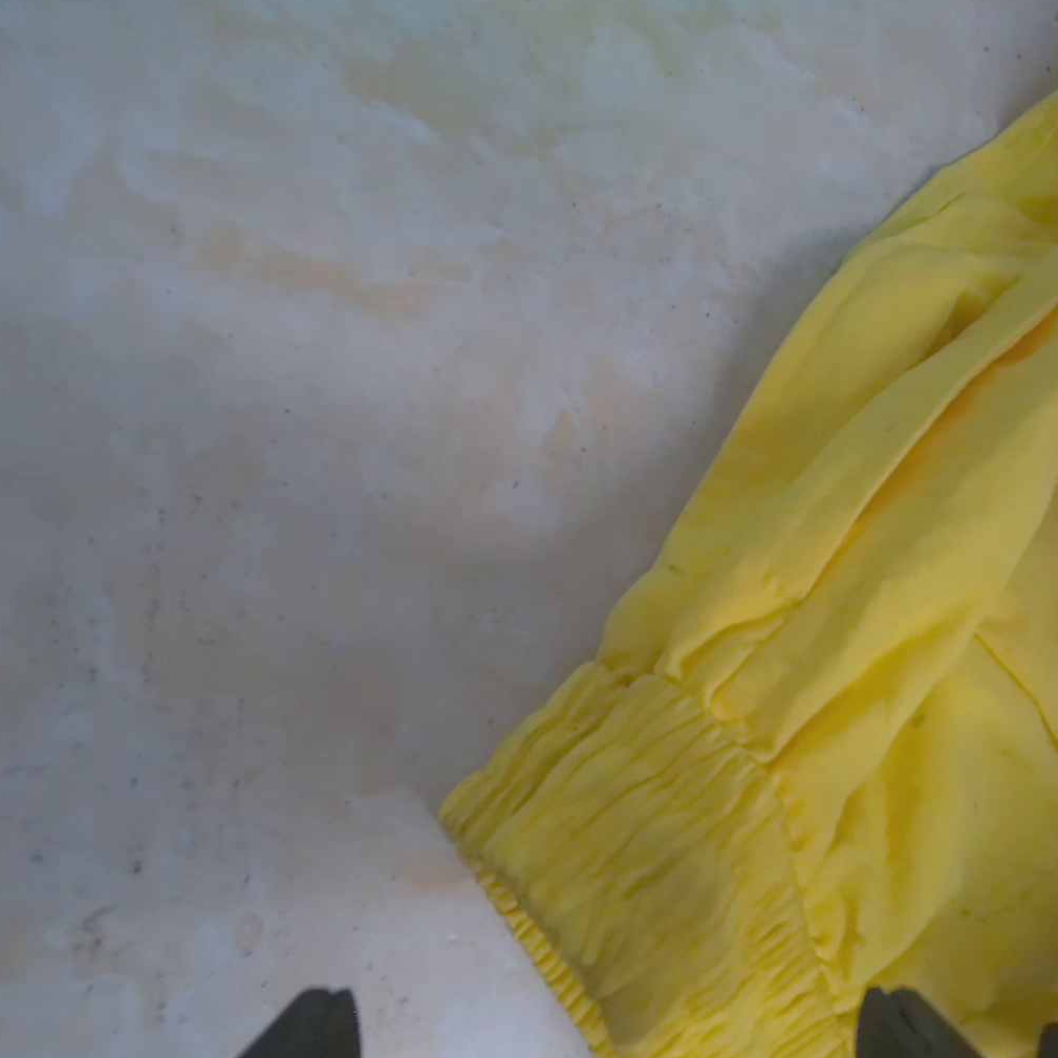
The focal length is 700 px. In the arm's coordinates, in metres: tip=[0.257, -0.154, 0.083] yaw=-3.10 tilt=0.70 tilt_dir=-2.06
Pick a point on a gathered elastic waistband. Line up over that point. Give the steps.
Gathered elastic waistband: pixel (646, 869)
Where the gripper would land: (456, 867)
Gap right in the picture ≈ 0.031 m
Gap up in the picture ≈ 0.004 m
Picture right, in the arm's axes = (cos(yaw), sin(yaw)) = (cos(-3.10), sin(-3.10)) = (-0.999, -0.042)
Picture up, in the arm's axes = (-sin(yaw), cos(yaw)) = (0.042, -0.999)
Move = gap right * picture right + gap up * picture up = 0.031 * (-0.999, -0.042) + 0.004 * (0.042, -0.999) = (-0.031, -0.005) m
Target = tip + move = (0.257, -0.154) + (-0.031, -0.005) = (0.226, -0.159) m
Length of the move = sqrt((-0.031)^2 + (-0.005)^2) = 0.031 m
Lined up before the move (within 0.02 m)? 0.031 >= 0.02, so no
